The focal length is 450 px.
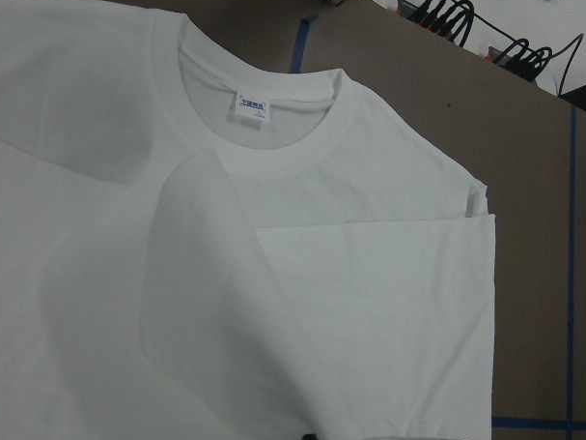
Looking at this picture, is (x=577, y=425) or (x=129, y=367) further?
(x=577, y=425)

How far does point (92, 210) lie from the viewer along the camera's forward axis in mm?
315

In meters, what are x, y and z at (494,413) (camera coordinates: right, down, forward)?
(0.205, 0.196, 0.454)

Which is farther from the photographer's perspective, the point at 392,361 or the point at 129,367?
the point at 392,361

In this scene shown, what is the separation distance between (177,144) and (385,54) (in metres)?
0.246

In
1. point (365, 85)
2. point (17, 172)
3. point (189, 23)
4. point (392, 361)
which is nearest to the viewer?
point (17, 172)

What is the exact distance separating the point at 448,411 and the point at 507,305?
0.478ft

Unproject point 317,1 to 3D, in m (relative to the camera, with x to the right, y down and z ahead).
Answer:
(0.023, -0.212, 0.435)

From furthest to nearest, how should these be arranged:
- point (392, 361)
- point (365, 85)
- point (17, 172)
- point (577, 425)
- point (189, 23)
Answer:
point (577, 425)
point (365, 85)
point (392, 361)
point (189, 23)
point (17, 172)

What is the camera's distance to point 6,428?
0.269m

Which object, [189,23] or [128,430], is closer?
[128,430]

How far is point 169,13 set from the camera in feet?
1.199

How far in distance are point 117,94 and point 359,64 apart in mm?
234

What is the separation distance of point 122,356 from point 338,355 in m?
0.174

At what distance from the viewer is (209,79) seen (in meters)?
0.372

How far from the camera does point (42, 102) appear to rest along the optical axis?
12.36 inches

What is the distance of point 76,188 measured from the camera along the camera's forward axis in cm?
31.4

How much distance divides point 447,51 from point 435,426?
392mm

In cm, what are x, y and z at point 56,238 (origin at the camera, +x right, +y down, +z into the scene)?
(-15.9, 1.2, 30.2)

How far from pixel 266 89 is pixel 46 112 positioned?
17.4 cm

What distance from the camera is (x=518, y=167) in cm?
53.0

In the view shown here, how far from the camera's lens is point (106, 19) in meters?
0.343

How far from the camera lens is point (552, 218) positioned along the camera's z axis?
21.38 inches
